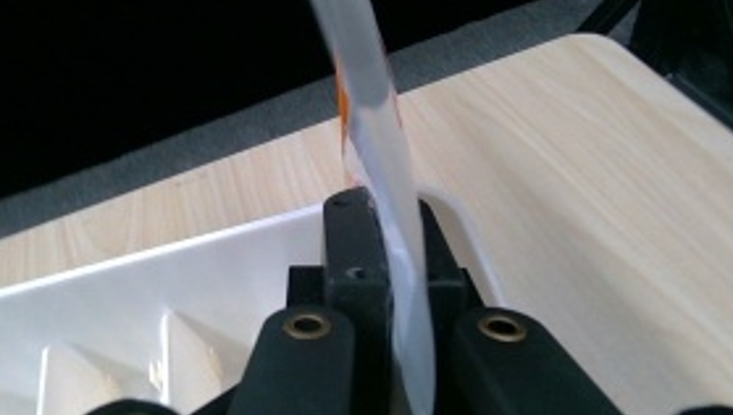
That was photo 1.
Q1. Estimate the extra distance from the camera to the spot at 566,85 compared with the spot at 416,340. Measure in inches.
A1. 11.7

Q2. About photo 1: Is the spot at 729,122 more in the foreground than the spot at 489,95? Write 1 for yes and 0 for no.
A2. 0

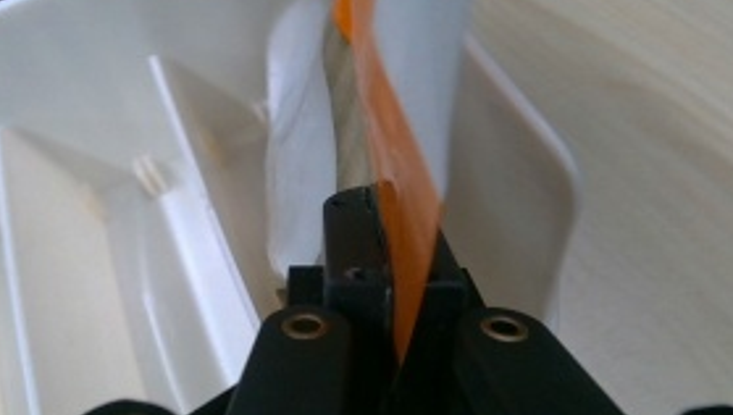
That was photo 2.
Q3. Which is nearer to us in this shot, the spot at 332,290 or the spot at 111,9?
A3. spot at 332,290

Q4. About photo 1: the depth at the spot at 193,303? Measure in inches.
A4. 9.2

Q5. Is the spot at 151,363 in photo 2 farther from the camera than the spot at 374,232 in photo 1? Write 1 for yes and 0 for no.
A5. 1

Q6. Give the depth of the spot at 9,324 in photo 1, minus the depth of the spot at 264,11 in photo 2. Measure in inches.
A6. 1.4

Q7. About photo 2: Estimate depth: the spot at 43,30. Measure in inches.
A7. 6.0

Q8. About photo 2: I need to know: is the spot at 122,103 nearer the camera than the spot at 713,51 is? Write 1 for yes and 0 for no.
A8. 1

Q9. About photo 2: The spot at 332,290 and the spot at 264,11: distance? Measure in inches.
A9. 4.9

